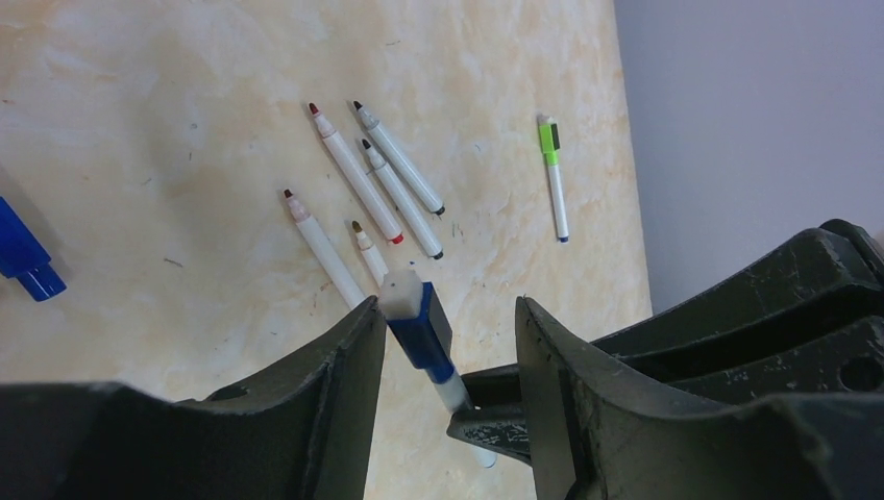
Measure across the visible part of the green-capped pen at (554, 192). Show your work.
Real size ≈ 11.3 cm
Edge pixels: (546, 116), (560, 241)
Size in pixels = √((560 − 546)² + (241 − 116)²) = 126 px
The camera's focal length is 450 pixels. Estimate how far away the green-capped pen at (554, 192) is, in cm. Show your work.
Distance from the camera = focal length × real size / size in pixels = 450 × 11.3 / 126 = 40.4 cm
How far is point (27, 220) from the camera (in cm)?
14.6
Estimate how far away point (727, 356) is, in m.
0.124
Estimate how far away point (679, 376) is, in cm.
13.0
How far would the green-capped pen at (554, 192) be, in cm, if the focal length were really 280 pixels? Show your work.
Distance from the camera = focal length × real size / size in pixels = 280 × 11.3 / 126 = 25.1 cm
